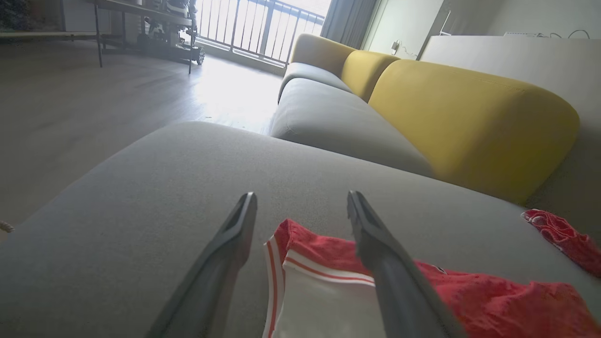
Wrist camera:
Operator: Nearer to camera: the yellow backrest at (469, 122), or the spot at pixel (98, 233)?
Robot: The spot at pixel (98, 233), I think.
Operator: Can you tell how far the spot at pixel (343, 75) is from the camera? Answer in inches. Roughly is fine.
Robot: Around 90 inches.
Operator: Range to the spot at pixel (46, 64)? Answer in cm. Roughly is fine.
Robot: About 140 centimetres from the camera.
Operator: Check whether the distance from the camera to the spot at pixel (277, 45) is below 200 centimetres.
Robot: No
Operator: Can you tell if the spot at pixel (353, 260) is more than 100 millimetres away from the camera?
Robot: Yes
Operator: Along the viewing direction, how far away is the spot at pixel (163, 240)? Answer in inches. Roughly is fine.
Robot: Approximately 9 inches.
